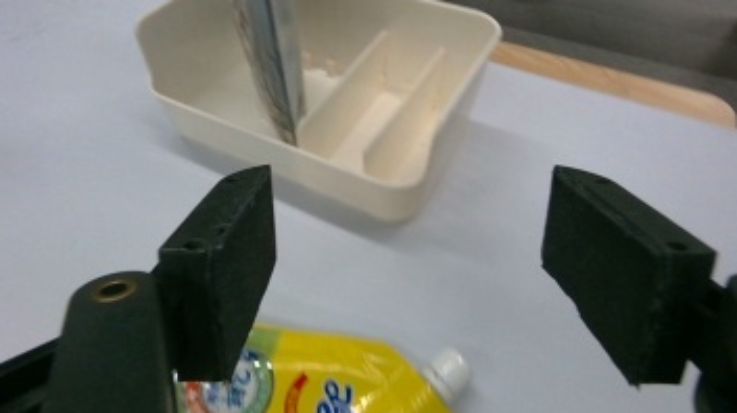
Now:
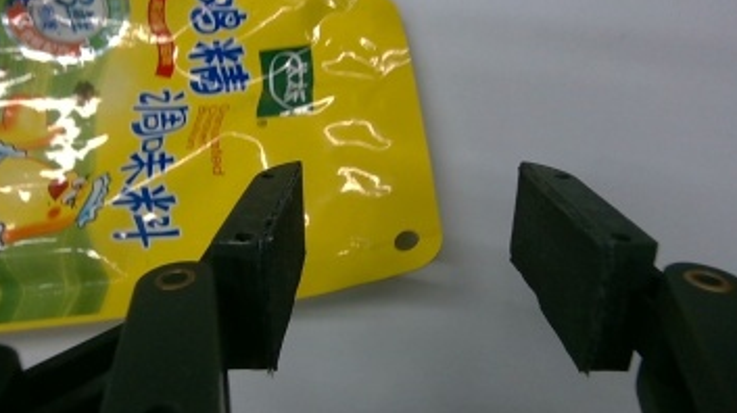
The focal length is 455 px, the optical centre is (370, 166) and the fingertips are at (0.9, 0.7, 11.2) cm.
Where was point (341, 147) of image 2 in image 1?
out of view
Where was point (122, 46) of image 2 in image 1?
out of view
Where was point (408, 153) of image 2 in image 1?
out of view
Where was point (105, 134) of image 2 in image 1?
out of view
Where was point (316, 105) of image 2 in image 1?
out of view
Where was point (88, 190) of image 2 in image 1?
out of view
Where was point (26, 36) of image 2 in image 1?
[192, 406]
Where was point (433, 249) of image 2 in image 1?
out of view
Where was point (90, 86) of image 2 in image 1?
out of view
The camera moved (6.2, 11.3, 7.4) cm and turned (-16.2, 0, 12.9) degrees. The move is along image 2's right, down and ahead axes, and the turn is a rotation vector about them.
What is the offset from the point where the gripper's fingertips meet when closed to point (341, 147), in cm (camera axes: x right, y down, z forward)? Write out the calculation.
In image 1: out of view, so can't triangulate
Depth ≈ 14.5 cm
Right of the camera = (x − centre x) × depth ÷ focal length = (341 − 370) × 14.5 ÷ 455 = -0.9 cm
Down from the camera = (y − centre y) × depth ÷ focal length = (147 − 166) × 14.5 ÷ 455 = -0.6 cm
From the fingertips = (right, down, depth) − fingertips = (-0.9, -0.6, 14.5) − (0.9, 0.7, 11.2) = (-1.8, -1.3, 3.3) cm
If I closed now, would that point be between the fingertips? no
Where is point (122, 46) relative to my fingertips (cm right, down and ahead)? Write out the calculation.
In image 1: out of view, so can't triangulate
Depth ≈ 16.6 cm
Right of the camera = (x − centre x) × depth ÷ focal length = (122 − 370) × 16.6 ÷ 455 = -9.0 cm
Down from the camera = (y − centre y) × depth ÷ focal length = (46 − 166) × 16.6 ÷ 455 = -4.4 cm
From the fingertips = (right, down, depth) − fingertips = (-9.0, -4.4, 16.6) − (0.9, 0.7, 11.2) = (-9.9, -5.1, 5.4) cm
If I closed now, would that point be between the fingertips? no
